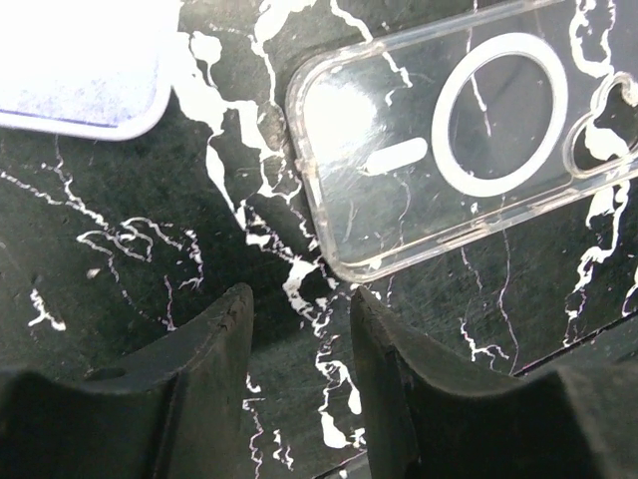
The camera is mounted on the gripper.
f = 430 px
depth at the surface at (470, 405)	4 centimetres
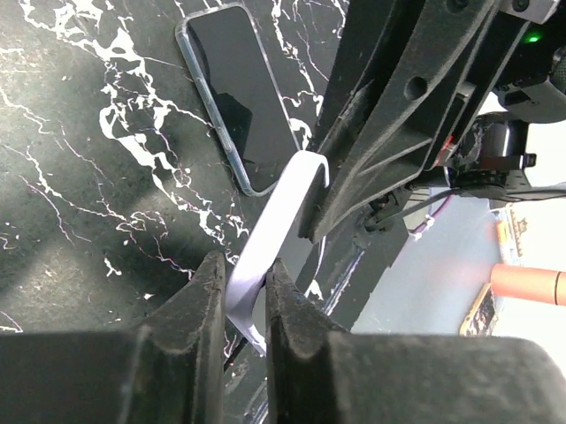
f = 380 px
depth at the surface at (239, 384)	33 centimetres
